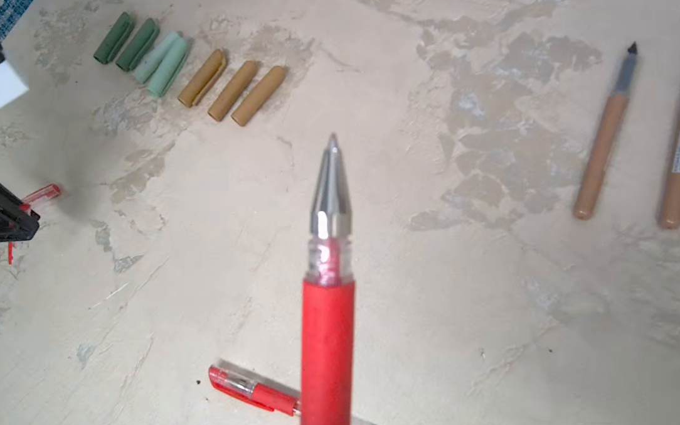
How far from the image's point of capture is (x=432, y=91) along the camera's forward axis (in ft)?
1.068

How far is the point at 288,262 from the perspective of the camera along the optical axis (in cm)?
30.5

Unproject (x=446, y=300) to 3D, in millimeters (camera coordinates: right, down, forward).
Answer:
(66, 52, 268)

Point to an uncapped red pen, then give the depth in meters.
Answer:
(328, 306), 0.081 meters

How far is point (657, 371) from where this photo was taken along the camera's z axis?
0.227 m

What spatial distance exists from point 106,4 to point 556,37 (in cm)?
47.3

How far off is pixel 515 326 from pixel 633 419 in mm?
68

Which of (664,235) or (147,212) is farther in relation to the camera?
(147,212)

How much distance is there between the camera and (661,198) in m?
0.258

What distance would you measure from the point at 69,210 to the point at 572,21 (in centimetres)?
44.2

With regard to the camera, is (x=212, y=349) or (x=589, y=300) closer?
(x=589, y=300)

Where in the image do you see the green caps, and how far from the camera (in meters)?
[137, 45], 0.426 meters

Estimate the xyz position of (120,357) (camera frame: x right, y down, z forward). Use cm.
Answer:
(-16.7, 10.3, 31.3)

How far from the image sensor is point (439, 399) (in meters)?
0.248

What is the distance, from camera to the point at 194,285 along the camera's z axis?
319 mm

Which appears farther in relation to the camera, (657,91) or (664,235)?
(657,91)

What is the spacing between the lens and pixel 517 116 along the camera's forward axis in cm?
30.0

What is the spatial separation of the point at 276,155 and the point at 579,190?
216 millimetres

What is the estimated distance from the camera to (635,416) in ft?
0.731
